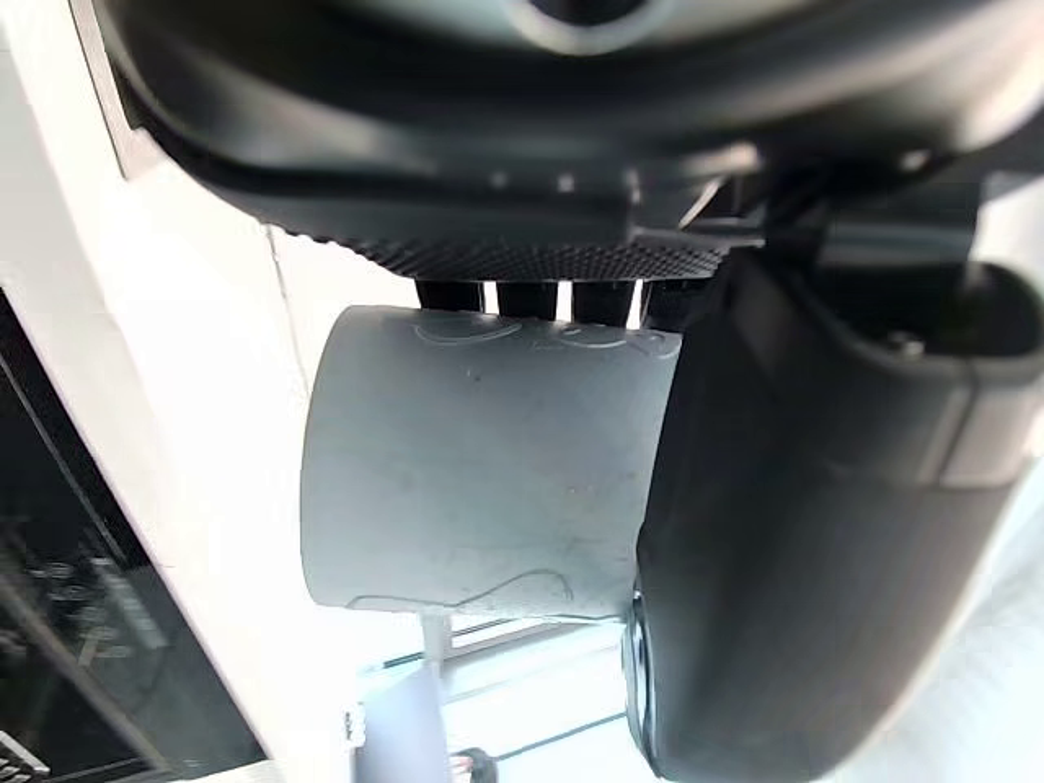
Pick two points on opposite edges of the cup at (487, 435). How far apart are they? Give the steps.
Real size ≈ 5.5 cm
Edge pixels: (471, 614), (498, 318)
Size in pixels = √((498 - 471)² + (614 - 318)²) = 297 px
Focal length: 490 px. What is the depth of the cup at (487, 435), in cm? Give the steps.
Distance from the camera = focal length × real size / size in pixels = 490 × 5.5 / 297 = 9.1 cm
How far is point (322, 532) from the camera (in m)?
0.087
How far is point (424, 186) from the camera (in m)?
0.049
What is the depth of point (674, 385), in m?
0.063
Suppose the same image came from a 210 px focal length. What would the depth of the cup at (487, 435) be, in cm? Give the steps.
Distance from the camera = focal length × real size / size in pixels = 210 × 5.5 / 297 = 3.9 cm
